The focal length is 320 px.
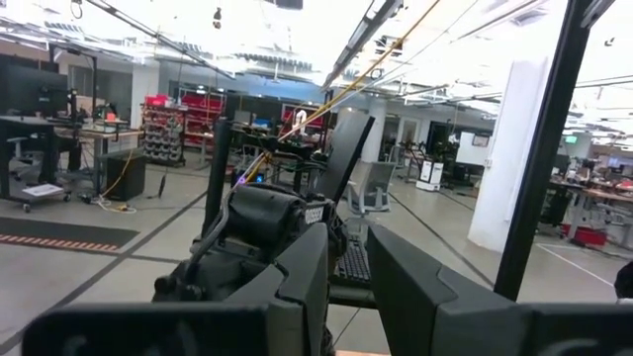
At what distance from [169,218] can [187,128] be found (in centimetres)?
226.4

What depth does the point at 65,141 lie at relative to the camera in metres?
3.659

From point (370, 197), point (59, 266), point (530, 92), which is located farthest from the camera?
point (370, 197)

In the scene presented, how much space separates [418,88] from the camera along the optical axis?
16.603ft

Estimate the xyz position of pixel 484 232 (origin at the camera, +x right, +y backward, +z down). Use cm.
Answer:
(205.6, -397.6, 64.6)

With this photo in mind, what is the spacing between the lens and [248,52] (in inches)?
191.74

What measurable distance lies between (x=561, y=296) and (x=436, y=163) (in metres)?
2.874

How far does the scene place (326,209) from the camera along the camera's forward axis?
48.4 centimetres

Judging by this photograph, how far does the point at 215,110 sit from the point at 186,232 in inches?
105.28

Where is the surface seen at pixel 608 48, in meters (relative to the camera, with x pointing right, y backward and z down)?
(2.979, -3.267, -1.361)

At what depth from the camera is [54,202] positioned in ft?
11.239

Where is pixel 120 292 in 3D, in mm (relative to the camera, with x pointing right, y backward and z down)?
(-1366, -2175, 762)

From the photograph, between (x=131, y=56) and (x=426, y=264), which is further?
(x=131, y=56)

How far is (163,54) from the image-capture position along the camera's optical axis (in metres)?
4.901

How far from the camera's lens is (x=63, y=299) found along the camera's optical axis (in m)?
2.008

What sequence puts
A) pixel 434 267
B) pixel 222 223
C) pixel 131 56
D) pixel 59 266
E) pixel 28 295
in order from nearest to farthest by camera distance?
pixel 434 267 → pixel 222 223 → pixel 28 295 → pixel 59 266 → pixel 131 56

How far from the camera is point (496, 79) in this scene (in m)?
4.625

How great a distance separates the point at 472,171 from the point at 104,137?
563.0 centimetres

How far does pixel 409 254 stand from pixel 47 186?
4487mm

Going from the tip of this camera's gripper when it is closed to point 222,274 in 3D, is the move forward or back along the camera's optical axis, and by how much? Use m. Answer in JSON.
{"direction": "forward", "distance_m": 0.131}

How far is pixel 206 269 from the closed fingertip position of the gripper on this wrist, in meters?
0.162

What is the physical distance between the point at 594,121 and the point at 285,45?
177.73 inches

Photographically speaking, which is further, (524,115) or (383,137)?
(383,137)

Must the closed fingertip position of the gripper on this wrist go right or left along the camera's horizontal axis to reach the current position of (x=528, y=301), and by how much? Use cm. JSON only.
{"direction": "right", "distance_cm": 194.4}

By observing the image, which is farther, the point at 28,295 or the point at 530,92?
the point at 530,92

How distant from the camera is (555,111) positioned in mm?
464

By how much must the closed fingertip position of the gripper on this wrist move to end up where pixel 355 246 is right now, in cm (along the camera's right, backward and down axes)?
(14.1, -122.9, 25.5)
